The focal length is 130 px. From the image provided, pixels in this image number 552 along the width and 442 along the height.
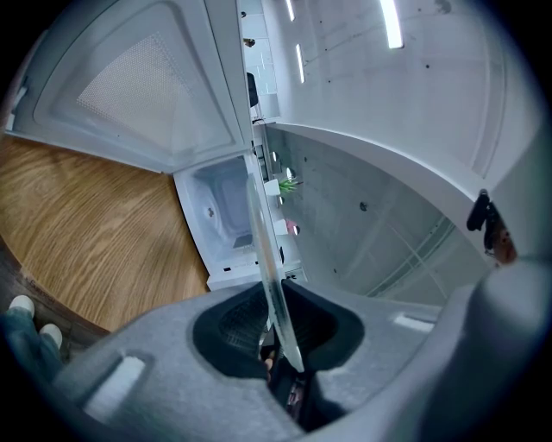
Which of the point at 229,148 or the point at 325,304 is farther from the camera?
the point at 229,148

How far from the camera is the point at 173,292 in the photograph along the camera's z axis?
9.10 inches

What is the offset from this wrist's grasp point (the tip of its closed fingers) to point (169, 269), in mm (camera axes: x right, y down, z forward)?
(-252, 62, 128)

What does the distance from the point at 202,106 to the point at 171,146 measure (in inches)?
5.00

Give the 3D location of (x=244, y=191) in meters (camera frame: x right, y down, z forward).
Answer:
(-0.144, -0.129, 0.579)

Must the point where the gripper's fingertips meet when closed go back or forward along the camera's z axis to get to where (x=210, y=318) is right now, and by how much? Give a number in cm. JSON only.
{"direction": "back", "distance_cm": 5.5}

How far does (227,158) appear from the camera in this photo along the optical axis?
1.025 ft

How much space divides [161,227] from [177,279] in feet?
0.43

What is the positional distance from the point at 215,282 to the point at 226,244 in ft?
0.52

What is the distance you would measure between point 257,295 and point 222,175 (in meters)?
0.57

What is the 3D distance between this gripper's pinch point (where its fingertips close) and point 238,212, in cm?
53.3

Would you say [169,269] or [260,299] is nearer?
[260,299]

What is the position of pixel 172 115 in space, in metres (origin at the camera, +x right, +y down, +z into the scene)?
(-0.149, -0.149, 0.126)

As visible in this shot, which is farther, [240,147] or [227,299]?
[240,147]

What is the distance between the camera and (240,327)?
74 mm

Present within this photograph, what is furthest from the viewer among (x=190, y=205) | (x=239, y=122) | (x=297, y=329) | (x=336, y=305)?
(x=190, y=205)

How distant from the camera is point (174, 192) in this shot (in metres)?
0.30

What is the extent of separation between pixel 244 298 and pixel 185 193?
351mm

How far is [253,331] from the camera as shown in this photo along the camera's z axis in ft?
0.29

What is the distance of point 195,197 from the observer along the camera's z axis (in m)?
0.35

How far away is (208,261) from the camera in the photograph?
14.60 inches

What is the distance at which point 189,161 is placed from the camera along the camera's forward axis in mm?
277

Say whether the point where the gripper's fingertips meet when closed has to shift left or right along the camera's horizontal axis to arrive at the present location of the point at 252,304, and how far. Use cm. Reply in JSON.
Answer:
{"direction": "left", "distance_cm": 2.6}

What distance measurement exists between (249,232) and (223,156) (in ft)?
1.16

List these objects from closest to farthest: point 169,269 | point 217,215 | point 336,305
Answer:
point 336,305, point 169,269, point 217,215

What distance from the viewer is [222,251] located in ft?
1.42

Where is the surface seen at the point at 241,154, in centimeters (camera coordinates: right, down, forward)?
(-9.0, -16.7, 31.1)
